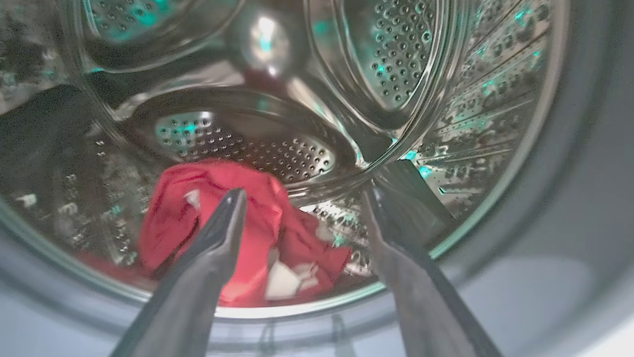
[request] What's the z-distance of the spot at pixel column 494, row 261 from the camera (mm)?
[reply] 153 mm.
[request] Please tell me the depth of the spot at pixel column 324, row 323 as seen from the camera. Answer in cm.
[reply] 21.8 cm.
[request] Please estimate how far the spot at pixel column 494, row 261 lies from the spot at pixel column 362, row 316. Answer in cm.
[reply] 10.0 cm.
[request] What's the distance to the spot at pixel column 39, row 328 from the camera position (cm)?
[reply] 15.0 cm.
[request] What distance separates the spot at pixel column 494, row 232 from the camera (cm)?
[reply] 15.5 cm.
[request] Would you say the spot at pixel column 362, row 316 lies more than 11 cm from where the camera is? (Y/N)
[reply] Y.
